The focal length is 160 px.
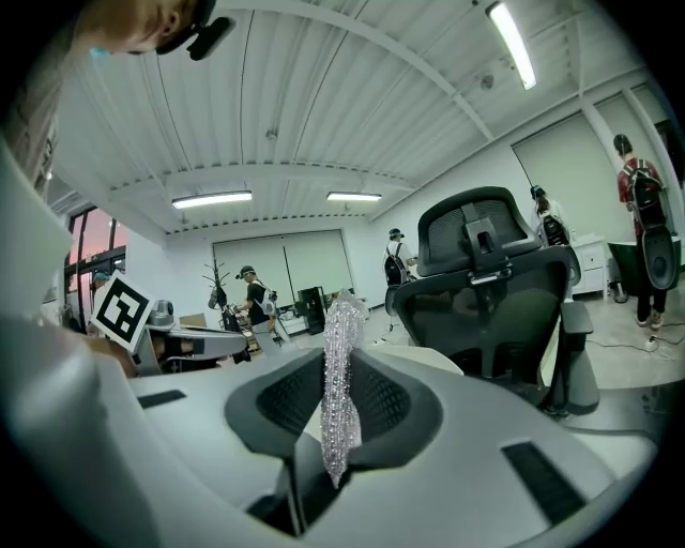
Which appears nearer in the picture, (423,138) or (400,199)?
(423,138)

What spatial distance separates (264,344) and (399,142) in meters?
3.644

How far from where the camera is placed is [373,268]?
4868 mm

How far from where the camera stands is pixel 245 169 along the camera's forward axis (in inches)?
72.36

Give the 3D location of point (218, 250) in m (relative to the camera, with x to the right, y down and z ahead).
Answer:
(-2.919, -0.452, 3.278)

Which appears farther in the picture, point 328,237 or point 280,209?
point 328,237

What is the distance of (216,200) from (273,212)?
5.420 feet

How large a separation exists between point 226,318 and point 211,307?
0.268 meters

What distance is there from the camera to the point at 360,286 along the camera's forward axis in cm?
460.9

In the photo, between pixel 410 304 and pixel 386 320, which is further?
pixel 386 320

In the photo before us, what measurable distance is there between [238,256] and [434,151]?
15.404ft

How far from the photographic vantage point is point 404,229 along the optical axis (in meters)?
4.070

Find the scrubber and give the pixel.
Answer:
(339, 375)

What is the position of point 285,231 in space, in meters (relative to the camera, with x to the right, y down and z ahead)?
(-1.445, -0.981, 3.937)

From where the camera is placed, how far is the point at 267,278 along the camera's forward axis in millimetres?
3710

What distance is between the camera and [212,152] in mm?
1404

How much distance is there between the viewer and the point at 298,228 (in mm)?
4097

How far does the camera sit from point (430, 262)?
16.06 inches
